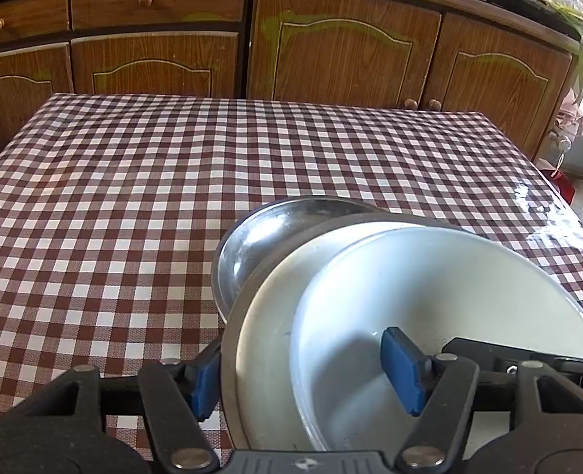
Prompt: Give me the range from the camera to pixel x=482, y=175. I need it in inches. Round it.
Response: About 23 inches.

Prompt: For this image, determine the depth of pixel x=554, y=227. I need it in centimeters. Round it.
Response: About 49 centimeters.

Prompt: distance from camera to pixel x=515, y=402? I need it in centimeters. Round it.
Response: About 7 centimeters.

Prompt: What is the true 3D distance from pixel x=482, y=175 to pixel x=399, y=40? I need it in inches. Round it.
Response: About 14 inches.

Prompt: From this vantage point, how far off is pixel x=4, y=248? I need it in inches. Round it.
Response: About 14 inches.

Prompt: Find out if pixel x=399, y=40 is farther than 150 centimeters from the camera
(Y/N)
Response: N.

